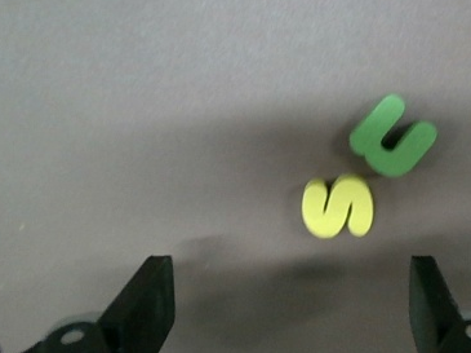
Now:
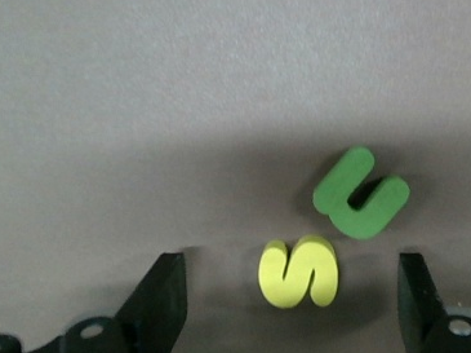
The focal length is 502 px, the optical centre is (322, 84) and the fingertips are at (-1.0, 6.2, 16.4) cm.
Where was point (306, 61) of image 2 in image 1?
[339, 19]
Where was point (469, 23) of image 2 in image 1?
out of view
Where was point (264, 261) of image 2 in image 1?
[307, 196]
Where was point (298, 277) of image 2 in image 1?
[337, 210]
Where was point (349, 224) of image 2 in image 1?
[382, 163]
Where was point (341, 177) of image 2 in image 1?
[375, 122]
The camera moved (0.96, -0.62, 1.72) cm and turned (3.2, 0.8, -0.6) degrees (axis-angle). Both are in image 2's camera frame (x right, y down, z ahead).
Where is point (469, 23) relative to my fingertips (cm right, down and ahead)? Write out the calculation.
Same point in image 1: out of view, so can't triangulate
Depth by eye ≈ 16.4 cm
Right of the camera = (x - centre x) × depth / focal length = (469 - 322) × 16.4 / 502 = 4.8 cm
Down from the camera = (y - centre y) × depth / focal length = (23 - 84) × 16.4 / 502 = -2.0 cm
Offset = (right, down, depth) - fingertips = (4.8, -2.0, 16.4) - (-1.0, 6.2, 16.4) = (5.8, -8.2, 0.0) cm
Is that point where the fingertips would close? no
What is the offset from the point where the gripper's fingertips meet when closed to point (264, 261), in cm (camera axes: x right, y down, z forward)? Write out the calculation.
Same point in image 1: (307, 196)
Lens distortion: small
Corrected for the turn = (307, 196) rotated by (-3.2, -0.8, 0.6) degrees = (298, 226)
Parallax in y = 226 - 261 = -35 px
Pixels from centre = 226 - 84 = 142 px
Depth = (focal length × move down - pixels from centre × move ahead) / parallax = (502 × (-0.62) - 142 × 1.72) / (-35) = (-311.24 - 244.24) / (-35) = -555.48 / (-35) = 15.9 cm
Right of the camera = (x - centre x) × depth / focal length = (264 - 322) × 15.9 / 502 = -1.8 cm
Down from the camera = (y - centre y) × depth / focal length = (261 - 84) × 15.9 / 502 = 5.6 cm
Offset = (right, down, depth) - fingertips = (-1.8, 5.6, 15.9) - (-1.0, 6.2, 16.4) = (-0.8, -0.6, -0.5) cm
Is that point where the fingertips would close? yes
